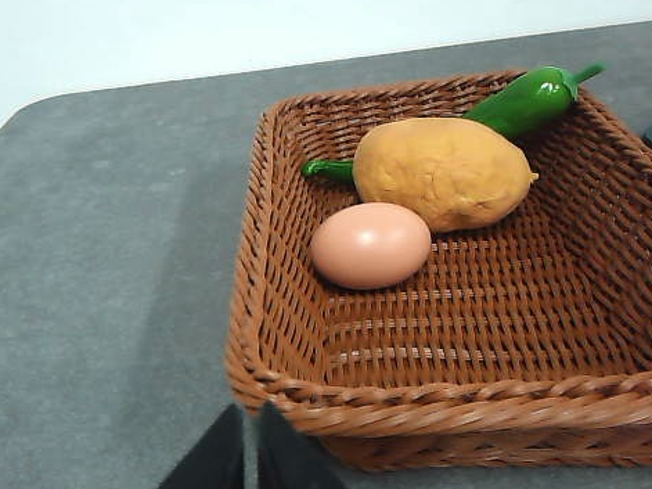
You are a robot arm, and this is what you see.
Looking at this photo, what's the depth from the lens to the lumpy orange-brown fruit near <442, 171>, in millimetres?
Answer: approximately 321 mm
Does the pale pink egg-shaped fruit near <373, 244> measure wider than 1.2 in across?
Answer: yes
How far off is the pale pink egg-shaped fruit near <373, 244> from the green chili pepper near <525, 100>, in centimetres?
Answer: approximately 14.4 cm
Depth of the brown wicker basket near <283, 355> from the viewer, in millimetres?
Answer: approximately 249 mm
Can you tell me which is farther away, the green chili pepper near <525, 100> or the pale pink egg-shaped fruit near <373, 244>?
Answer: the green chili pepper
